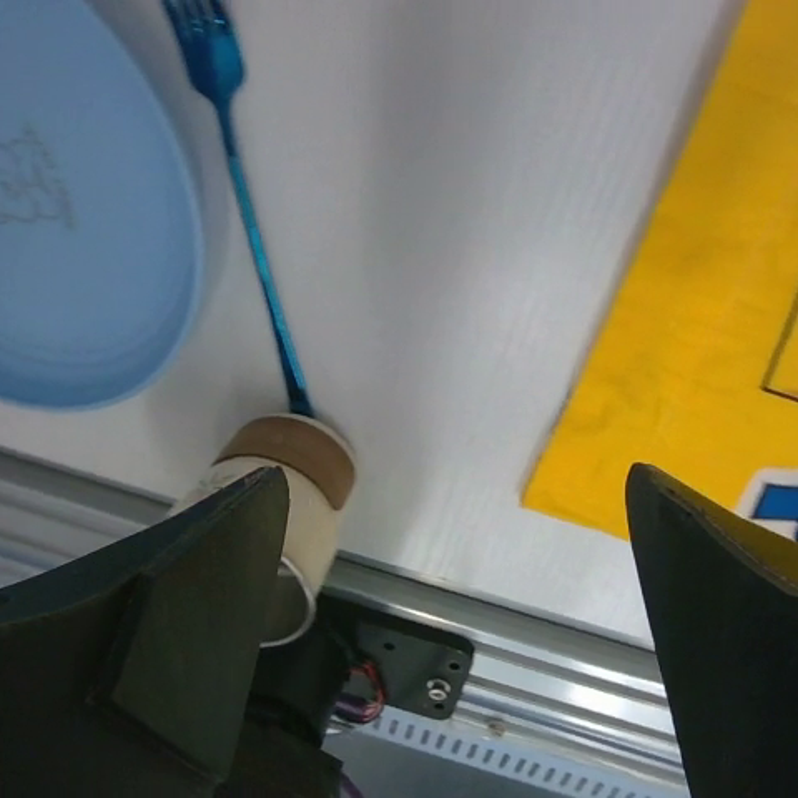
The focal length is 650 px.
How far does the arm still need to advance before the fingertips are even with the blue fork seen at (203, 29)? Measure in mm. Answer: 177
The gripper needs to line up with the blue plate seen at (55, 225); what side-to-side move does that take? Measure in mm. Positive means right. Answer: -179
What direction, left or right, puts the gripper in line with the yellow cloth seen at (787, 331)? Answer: right
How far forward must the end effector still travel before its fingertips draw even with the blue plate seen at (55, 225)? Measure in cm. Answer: 16.1
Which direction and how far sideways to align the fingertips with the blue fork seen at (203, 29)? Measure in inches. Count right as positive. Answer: -3.7
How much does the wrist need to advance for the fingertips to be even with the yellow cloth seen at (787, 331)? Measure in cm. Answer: 10.6
